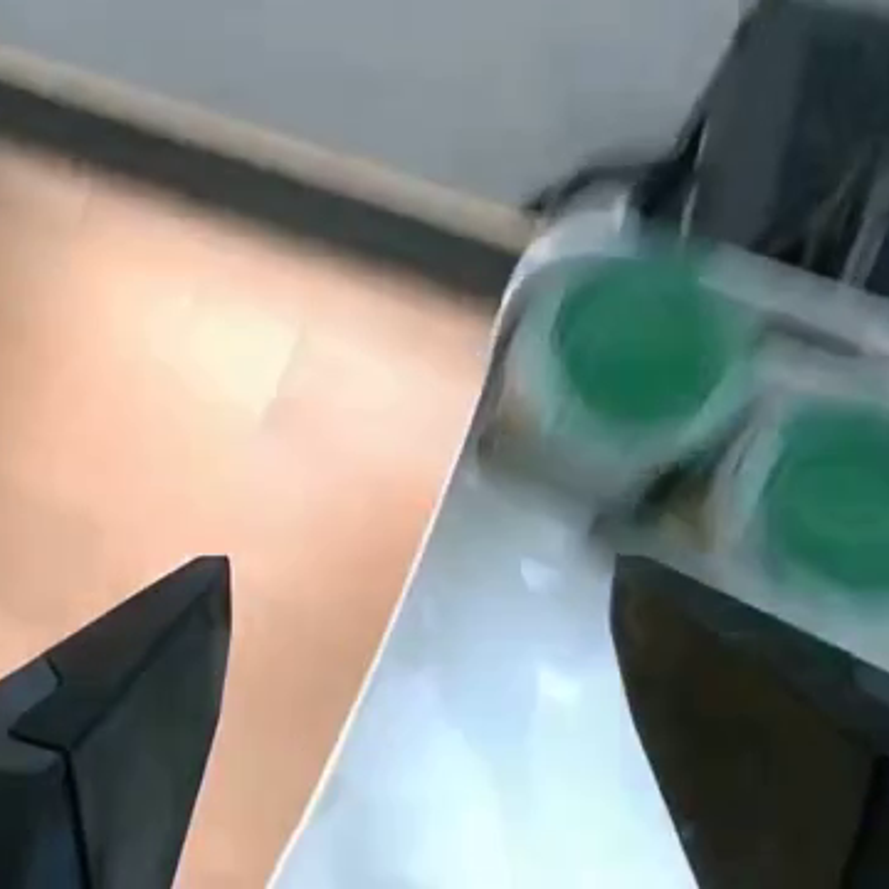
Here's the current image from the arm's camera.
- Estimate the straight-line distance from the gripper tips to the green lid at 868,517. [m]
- 0.094 meters, roughly.
